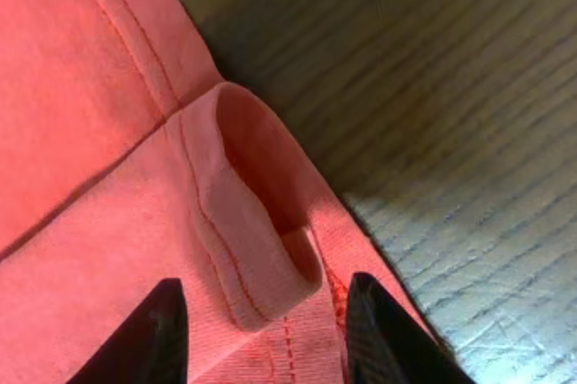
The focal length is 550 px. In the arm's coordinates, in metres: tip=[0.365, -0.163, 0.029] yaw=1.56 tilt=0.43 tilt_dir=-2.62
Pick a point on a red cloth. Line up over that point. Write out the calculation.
Red cloth: at (4, 155)
Spot straight below the gripper: (285, 280)
Error right in the picture ≈ -0.081 m
Error up in the picture ≈ 0.021 m
Picture right, in the arm's axes = (cos(yaw), sin(yaw)) = (cos(1.56), sin(1.56)) = (0.011, 1.000)
Picture up, in the arm's axes = (-sin(yaw), cos(yaw)) = (-1.000, 0.011)
Move = error right × picture right + error up × picture up = -0.081 × (0.011, 1.000) + 0.021 × (-1.000, 0.011) = (-0.022, -0.081) m
New position = tip + move = (0.365, -0.163) + (-0.022, -0.081) = (0.343, -0.244) m
Length of the move = √((-0.022)² + (-0.081)²) = 0.084 m
Lined up before moving (within 0.02 m)? 0.084 ≥ 0.02, so no
